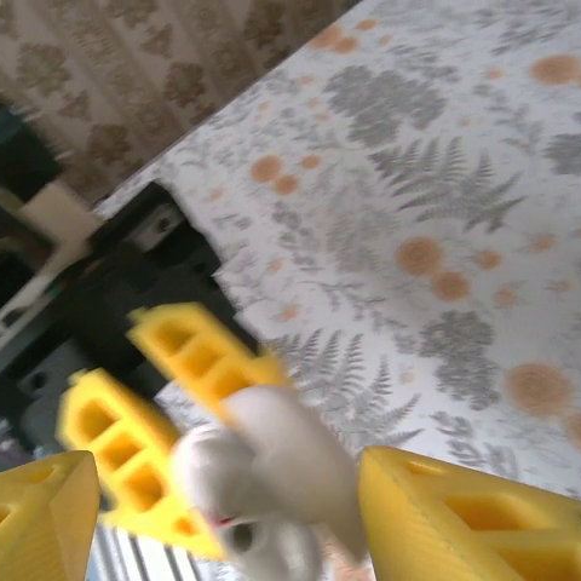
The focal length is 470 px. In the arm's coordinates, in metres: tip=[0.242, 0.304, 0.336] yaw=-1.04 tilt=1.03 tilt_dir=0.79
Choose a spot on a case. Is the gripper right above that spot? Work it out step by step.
Case: at (298, 442)
Spot straight below the gripper: (250, 479)
Offset right in the image ≈ 0.011 m
Offset up in the image ≈ 0.006 m
Image right, in the arm's axes = (cos(yaw), sin(yaw)) = (cos(-1.04), sin(-1.04)) = (0.506, -0.862)
Image up, in the arm's axes = (-sin(yaw), cos(yaw)) = (0.862, 0.506)
Move = offset right × image right + offset up × image up = 0.011 × (0.506, -0.862) + 0.006 × (0.862, 0.506) = (0.011, -0.006) m
Target = tip + move = (0.242, 0.304) + (0.011, -0.006) = (0.253, 0.298) m
Length of the move = √(0.011² + (-0.006)²) = 0.013 m
Lined up (within 0.02 m)? 0.013 < 0.02, so yes
